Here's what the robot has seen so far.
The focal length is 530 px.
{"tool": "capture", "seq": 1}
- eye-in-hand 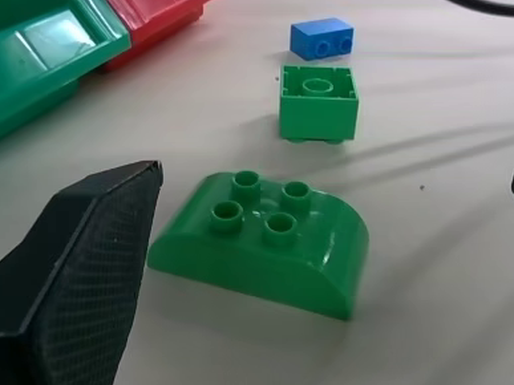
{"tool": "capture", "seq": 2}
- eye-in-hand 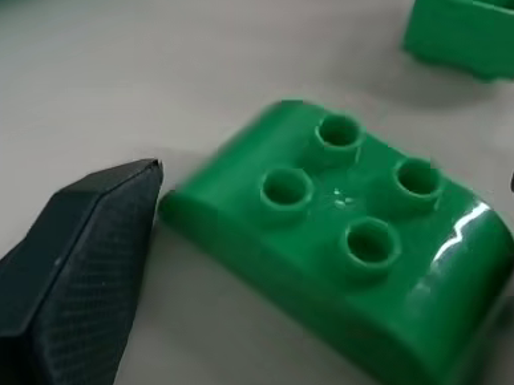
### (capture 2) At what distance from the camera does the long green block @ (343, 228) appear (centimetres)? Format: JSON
{"value_cm": 8.9}

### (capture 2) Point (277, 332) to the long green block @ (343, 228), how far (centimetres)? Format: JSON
{"value_cm": 2.3}

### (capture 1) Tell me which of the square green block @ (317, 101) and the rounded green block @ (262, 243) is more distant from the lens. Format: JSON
{"value": "square green block"}

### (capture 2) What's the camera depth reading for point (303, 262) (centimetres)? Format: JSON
{"value_cm": 8.6}

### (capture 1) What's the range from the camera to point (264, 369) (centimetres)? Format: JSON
{"value_cm": 13.5}

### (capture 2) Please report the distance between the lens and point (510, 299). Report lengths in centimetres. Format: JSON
{"value_cm": 9.6}

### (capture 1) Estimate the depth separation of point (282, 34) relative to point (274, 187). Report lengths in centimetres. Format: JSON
{"value_cm": 15.2}

